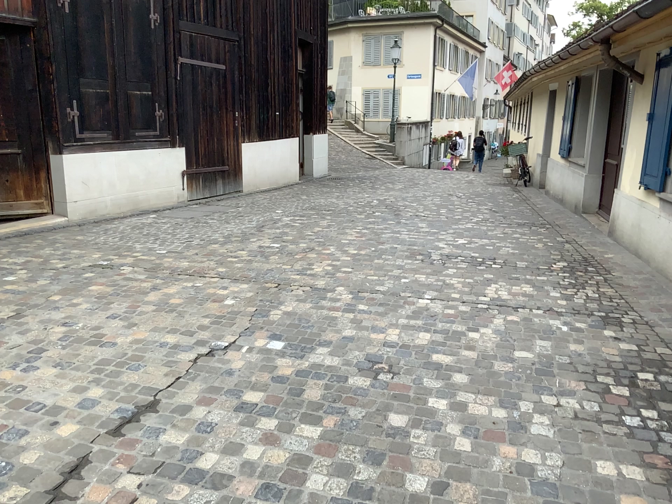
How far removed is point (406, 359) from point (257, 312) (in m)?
1.19

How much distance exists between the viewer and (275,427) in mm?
2463

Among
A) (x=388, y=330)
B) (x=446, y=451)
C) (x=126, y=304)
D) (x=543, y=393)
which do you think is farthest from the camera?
(x=126, y=304)

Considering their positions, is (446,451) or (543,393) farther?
(543,393)

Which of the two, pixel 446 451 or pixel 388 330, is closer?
pixel 446 451

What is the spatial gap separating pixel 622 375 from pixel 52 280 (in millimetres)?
4164

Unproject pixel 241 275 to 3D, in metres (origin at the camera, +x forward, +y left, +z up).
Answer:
(4.71, 0.75, -0.20)

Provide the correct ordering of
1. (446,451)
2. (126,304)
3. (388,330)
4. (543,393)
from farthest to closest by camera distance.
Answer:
(126,304) > (388,330) > (543,393) > (446,451)

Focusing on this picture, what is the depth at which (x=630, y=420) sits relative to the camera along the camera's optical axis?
2.51m

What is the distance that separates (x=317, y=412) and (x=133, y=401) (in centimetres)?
89

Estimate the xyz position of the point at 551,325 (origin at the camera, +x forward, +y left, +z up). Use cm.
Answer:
(361, -143, -47)

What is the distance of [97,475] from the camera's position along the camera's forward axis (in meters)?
2.14

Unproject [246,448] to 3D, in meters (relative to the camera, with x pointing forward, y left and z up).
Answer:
(2.31, 0.35, -0.81)

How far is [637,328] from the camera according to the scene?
358 cm

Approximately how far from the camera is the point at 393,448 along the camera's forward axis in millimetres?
2311

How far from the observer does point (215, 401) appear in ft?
8.79

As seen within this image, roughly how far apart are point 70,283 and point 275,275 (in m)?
1.64

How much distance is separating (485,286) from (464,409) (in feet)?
6.62

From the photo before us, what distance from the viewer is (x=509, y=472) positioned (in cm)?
215

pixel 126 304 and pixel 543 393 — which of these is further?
pixel 126 304

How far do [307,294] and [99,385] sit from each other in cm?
175

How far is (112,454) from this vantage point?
2.27 meters

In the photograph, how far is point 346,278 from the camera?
4621 millimetres
